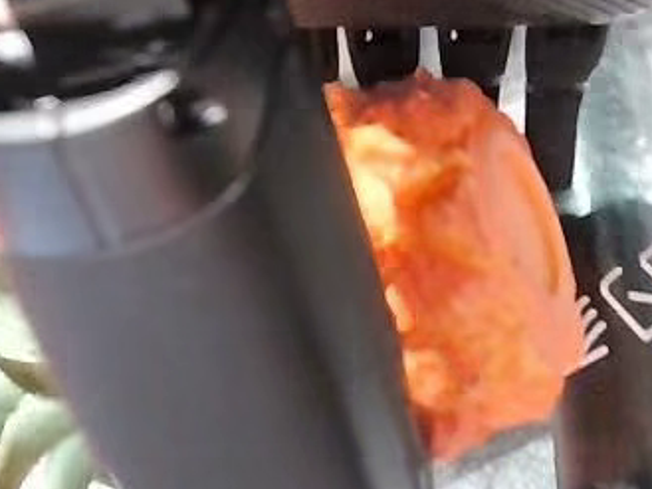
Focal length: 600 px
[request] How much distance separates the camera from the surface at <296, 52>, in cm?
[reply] about 6.2 cm
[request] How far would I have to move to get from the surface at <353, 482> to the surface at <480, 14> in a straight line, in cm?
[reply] about 6.2 cm
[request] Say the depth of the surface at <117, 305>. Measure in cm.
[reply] about 6.0 cm
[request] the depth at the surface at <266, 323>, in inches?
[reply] about 2.5 in
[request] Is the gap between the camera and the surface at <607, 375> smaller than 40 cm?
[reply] yes
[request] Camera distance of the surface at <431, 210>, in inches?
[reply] about 4.2 in
